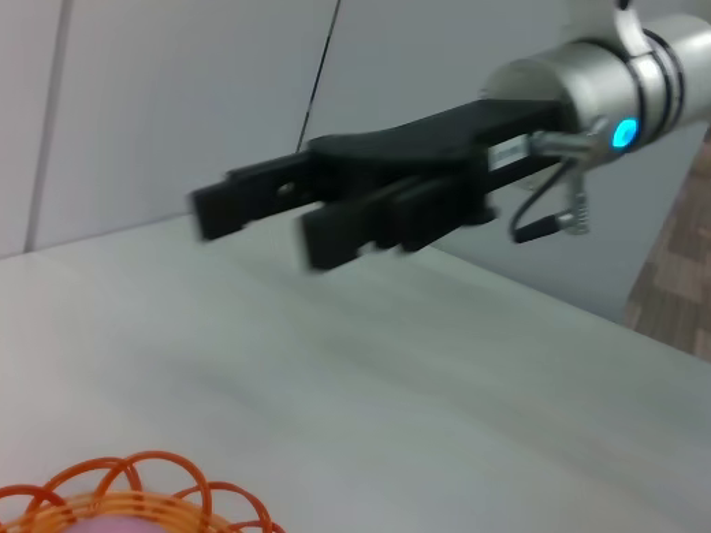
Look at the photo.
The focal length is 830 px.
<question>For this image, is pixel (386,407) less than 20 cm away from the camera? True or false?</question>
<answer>false</answer>
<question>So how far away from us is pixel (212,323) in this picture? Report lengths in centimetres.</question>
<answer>55.8 cm from the camera.</answer>
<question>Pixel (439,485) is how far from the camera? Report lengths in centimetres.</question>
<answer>Pixel (439,485) sits about 45.6 cm away.</answer>
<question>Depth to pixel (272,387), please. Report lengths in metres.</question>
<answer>It's roughly 0.502 m from the lens.</answer>
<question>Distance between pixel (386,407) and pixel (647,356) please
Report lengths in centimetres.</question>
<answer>Best guess: 33.0 cm.</answer>
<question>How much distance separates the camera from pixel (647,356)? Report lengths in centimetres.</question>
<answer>Roughly 74.5 cm.</answer>
